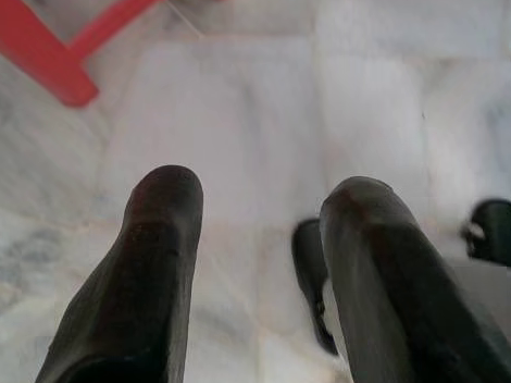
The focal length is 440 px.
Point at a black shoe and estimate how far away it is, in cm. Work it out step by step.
Location: (307, 247)
Opposite edges: (302, 222), (326, 350)
Span in the image = √((326 − 302)² + (350 − 222)²) = 130 px
Real span ≈ 19.4 cm
Distance from the camera = focal length × real span / span in the image = 440 × 19.4 / 130 = 65.7 cm
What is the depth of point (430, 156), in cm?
66.1
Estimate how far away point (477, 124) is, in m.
0.66
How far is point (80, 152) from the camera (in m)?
0.70
